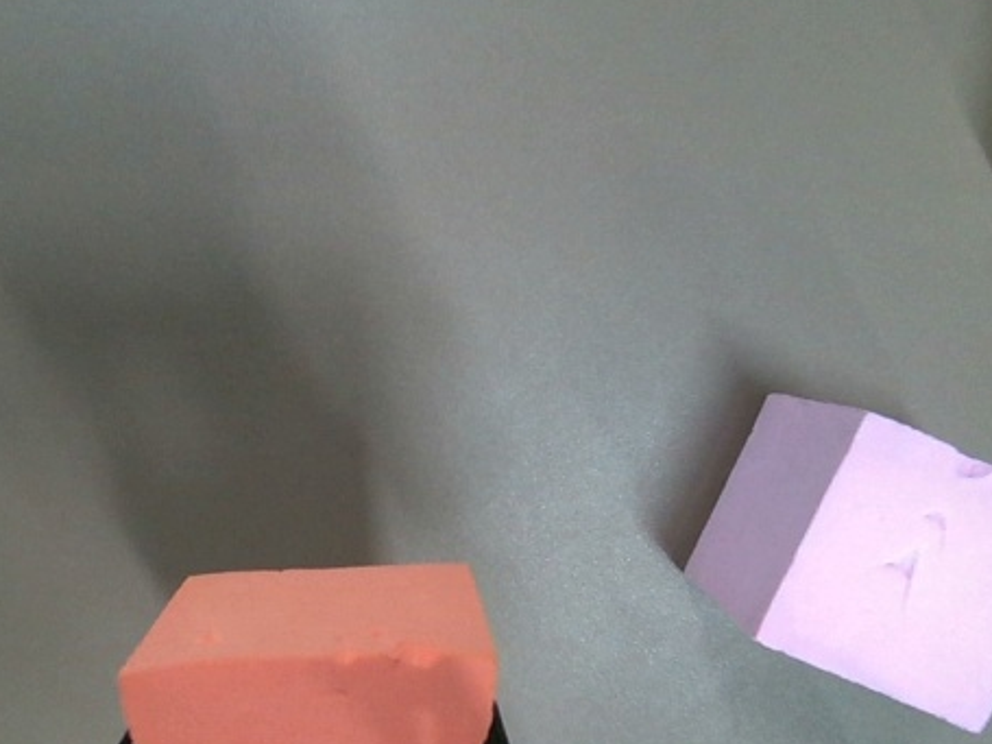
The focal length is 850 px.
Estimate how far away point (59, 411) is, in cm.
26.5
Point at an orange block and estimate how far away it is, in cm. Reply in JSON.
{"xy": [310, 708], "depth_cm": 13.3}
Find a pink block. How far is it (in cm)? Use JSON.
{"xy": [877, 555], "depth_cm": 20.3}
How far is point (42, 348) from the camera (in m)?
0.264
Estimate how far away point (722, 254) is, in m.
0.251
